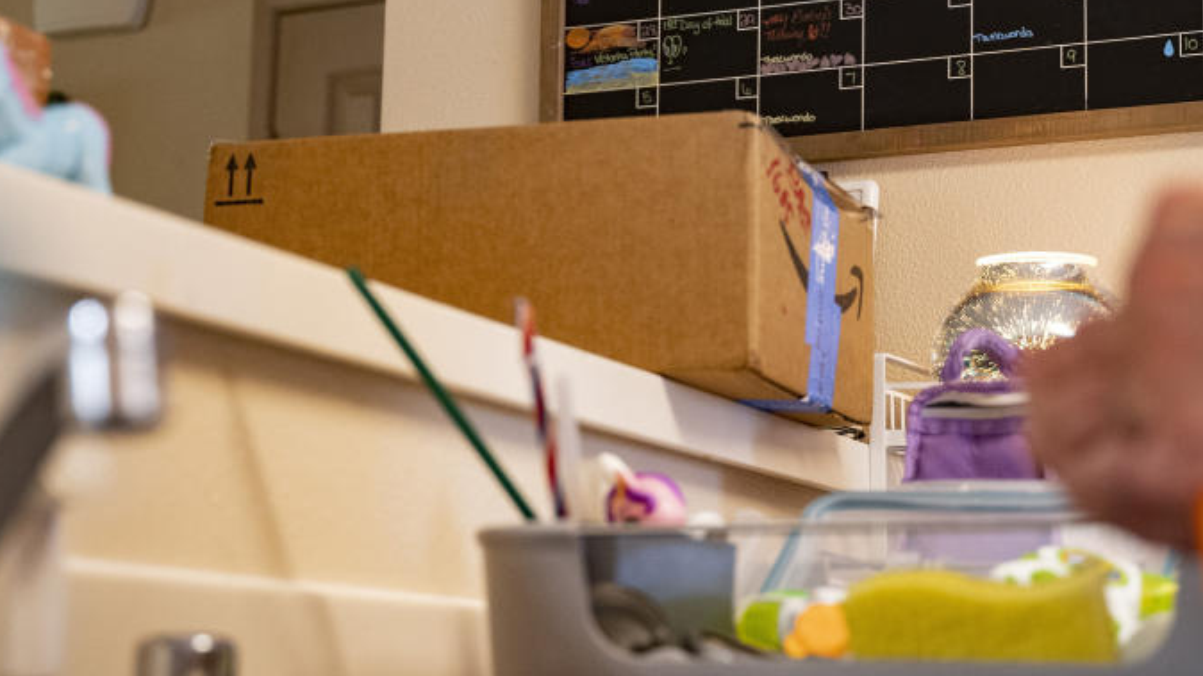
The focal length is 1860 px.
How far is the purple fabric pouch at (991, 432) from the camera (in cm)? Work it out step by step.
Opposite edges: (973, 328), (973, 481)
True size ≈ 9.7 cm
Size in pixels = 481 - 328 = 153 px
Depth = focal length · true size / size in pixels = 1860 · 9.7 / 153 = 117.9 cm
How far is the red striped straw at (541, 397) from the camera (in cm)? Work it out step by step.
Opposite edges: (521, 300), (564, 521)
True size ≈ 9.8 cm
Size in pixels = √((564 - 521)² + (521 - 300)²) = 225 px
Depth = focal length · true size / size in pixels = 1860 · 9.8 / 225 = 81.0 cm
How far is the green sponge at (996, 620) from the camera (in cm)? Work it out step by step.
Opposite edges: (843, 613), (1110, 613)
True size ≈ 10.1 cm
Size in pixels = 1110 - 843 = 267 px
Depth = focal length · true size / size in pixels = 1860 · 10.1 / 267 = 70.4 cm
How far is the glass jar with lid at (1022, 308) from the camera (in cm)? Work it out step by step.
Opposite edges: (934, 361), (1098, 261)
True size ≈ 17.2 cm
Size in pixels = √((1098 - 934)² + (361 - 261)²) = 192 px
Depth = focal length · true size / size in pixels = 1860 · 17.2 / 192 = 166.6 cm
